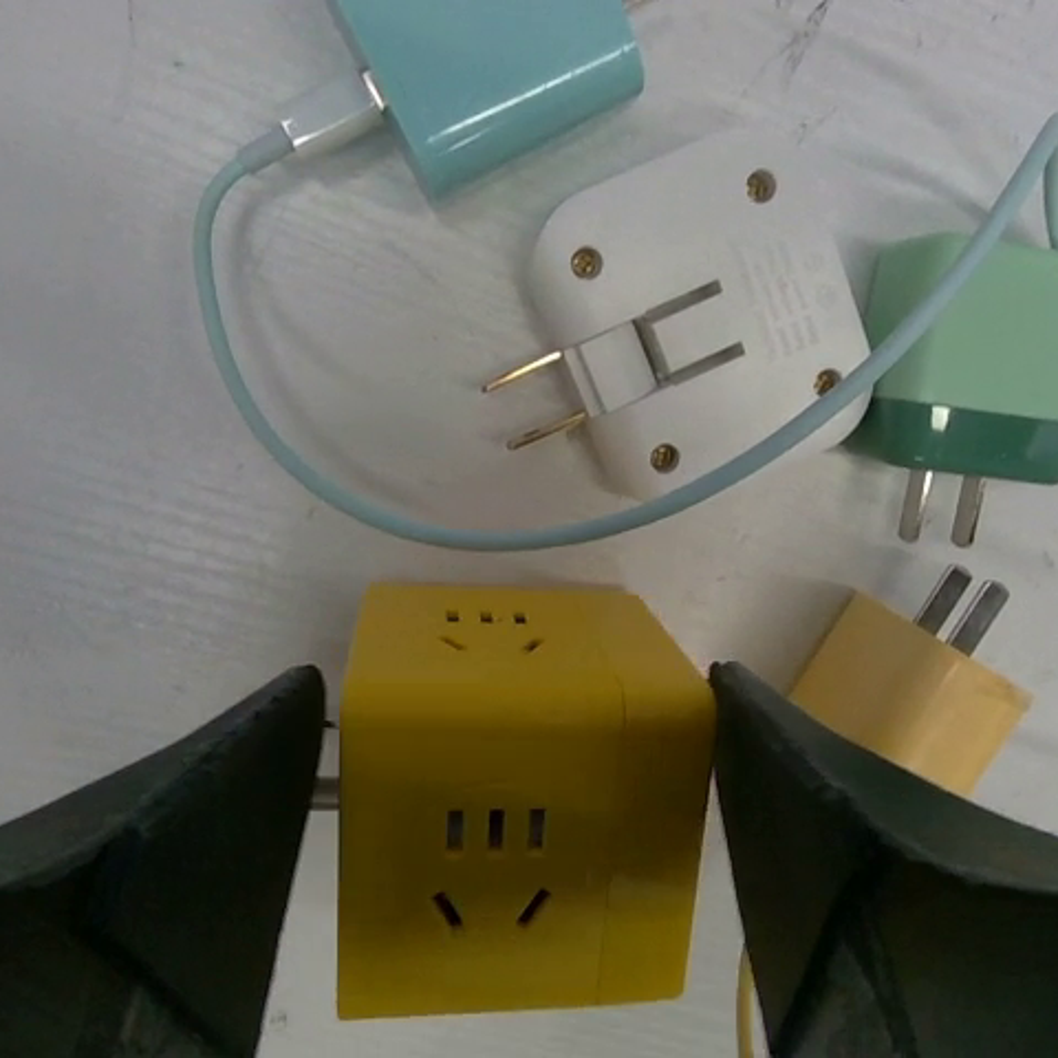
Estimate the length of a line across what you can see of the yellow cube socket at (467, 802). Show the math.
True span ≈ 5.5 cm
Opposite edges: (339, 801), (703, 806)
Apparent span = √((703 − 339)² + (806 − 801)²) = 364 px
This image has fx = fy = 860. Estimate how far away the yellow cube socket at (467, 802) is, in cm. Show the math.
Distance from the camera = focal length × true span / apparent span = 860 × 5.5 / 364 = 13.0 cm
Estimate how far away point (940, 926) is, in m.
0.062
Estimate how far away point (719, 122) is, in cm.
17.0
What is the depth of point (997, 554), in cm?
20.1
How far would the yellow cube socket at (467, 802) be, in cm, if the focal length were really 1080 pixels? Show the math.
Distance from the camera = focal length × true span / apparent span = 1080 × 5.5 / 364 = 16.3 cm
